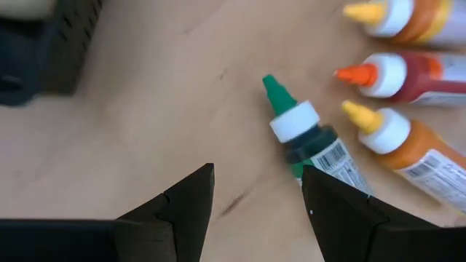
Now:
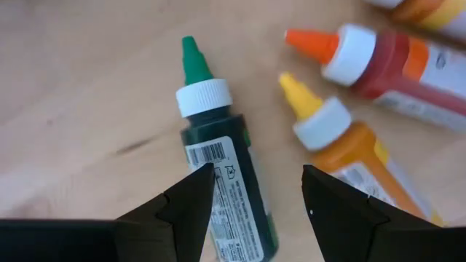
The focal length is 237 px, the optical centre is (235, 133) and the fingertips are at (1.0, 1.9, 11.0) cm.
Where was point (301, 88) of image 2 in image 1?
[363, 108]
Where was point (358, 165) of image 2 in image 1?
[431, 153]
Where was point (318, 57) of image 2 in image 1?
[364, 83]
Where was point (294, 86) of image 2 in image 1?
[358, 109]
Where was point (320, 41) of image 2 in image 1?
[363, 71]
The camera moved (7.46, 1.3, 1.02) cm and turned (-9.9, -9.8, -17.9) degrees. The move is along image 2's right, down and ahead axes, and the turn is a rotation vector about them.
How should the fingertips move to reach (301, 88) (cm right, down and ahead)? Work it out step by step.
Match in image 1: (363, 108)
Lens distortion: small
Without the rotation = (363, 108) rotated by (9.9, 9.8, 17.9) degrees = (433, 114)
Disparity in x = 433 − 301 = 132 px
Pixels from centre = 433 − 235 = 198 px
Depth = (focal length × move right − pixels from centre × move ahead) ÷ disparity = (237 × 7.46 − 198 × 1.02) ÷ 132 = (1768.02 − 201.96) ÷ 132 = 1566.06 ÷ 132 = 11.9 cm
Right of the camera = (x − centre x) × depth ÷ focal length = (301 − 235) × 11.9 ÷ 237 = 3.3 cm
Down from the camera = (y − centre y) × depth ÷ focal length = (88 − 133) × 11.9 ÷ 237 = -2.3 cm
Offset = (right, down, depth) − fingertips = (3.3, -2.3, 11.9) − (1.0, 1.9, 11.0) = (2.3, -4.2, 0.9) cm
If I closed now, would that point be between the fingertips? no
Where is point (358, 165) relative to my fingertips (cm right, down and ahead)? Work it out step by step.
Match in image 1: (431, 153)
Lens distortion: small
Without the rotation = (431, 153) rotated by (9.9, 9.8, 17.9) degrees = (492, 188)
Disparity in x = 492 − 358 = 134 px
Pixels from centre = 492 − 235 = 257 px
Depth = (focal length × move right − pixels from centre × move ahead) ÷ disparity = (237 × 7.46 − 257 × 1.02) ÷ 134 = (1768.02 − 262.14) ÷ 134 = 1505.88 ÷ 134 = 11.2 cm
Right of the camera = (x − centre x) × depth ÷ focal length = (358 − 235) × 11.2 ÷ 237 = 5.8 cm
Down from the camera = (y − centre y) × depth ÷ focal length = (165 − 133) × 11.2 ÷ 237 = 1.5 cm
Offset = (right, down, depth) − fingertips = (5.8, 1.5, 11.2) − (1.0, 1.9, 11.0) = (4.8, -0.4, 0.2) cm
If I closed now, would that point be between the fingertips? maybe
